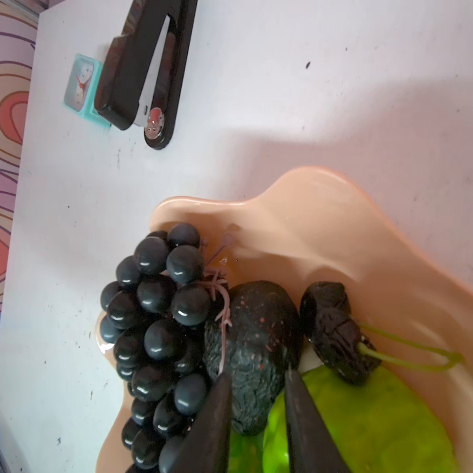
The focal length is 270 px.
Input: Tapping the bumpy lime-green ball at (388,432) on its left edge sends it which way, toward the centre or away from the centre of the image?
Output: away from the centre
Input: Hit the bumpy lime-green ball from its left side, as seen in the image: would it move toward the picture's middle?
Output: no
